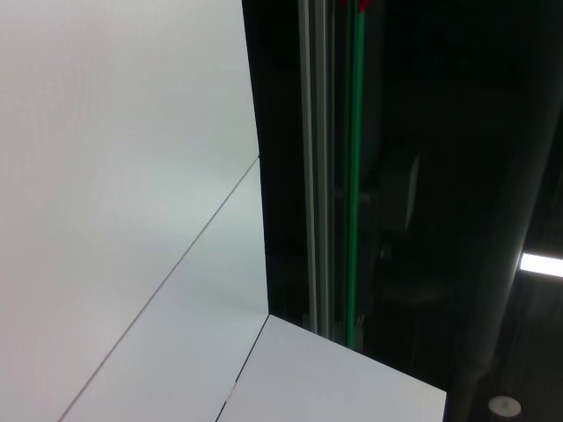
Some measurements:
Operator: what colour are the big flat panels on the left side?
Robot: They're white.
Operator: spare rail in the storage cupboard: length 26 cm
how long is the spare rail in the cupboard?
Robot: The spare rail is 26 cm long.
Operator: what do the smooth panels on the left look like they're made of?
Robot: They look like smooth, slightly glossy boards, maybe laminate or plastic, but the exact material isn't clear.
Operator: How far back from the lens is pixel (486, 21)? I need it in feet.
Robot: 6.7 feet
Operator: distance between pixel (435, 112) and the green strip at pixel (353, 175)? I need it in feet.
Robot: 1.5 feet
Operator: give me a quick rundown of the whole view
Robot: Smooth pale panels with thin dark seams fill the left and run along the bottom. Next to them is a dark area with thin grey strips and a bright green strip running up and down. Further right it's mostly black, with a bright white patch near the right edge and a small pale round spot near the bottom right.
